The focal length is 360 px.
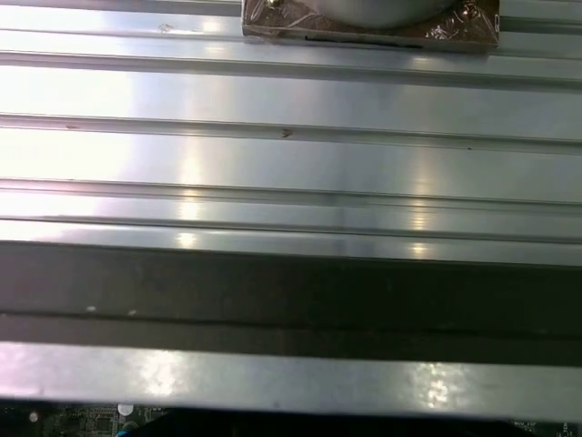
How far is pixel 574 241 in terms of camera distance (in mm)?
227

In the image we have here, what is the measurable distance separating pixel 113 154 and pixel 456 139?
21.8 cm

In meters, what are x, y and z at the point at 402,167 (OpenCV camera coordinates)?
(0.072, -0.035, 0.229)

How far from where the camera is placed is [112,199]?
0.736 feet

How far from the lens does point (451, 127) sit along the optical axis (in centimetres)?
22.8

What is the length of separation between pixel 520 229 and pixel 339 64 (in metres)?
0.155

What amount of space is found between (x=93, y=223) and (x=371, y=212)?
0.569ft

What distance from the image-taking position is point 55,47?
0.739 feet

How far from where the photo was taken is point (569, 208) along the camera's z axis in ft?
0.754

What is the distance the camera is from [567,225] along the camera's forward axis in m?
0.227

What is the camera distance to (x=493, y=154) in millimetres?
230

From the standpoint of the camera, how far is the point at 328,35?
22.3 cm

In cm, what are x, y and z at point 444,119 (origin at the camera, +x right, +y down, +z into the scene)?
(9.9, -6.5, 22.9)

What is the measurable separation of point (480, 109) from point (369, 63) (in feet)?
0.254

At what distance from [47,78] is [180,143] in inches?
3.67

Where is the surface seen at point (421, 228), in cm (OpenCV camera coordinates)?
(8.3, 0.4, 22.6)

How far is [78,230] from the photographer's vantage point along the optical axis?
0.221 meters

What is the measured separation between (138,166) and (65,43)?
91mm
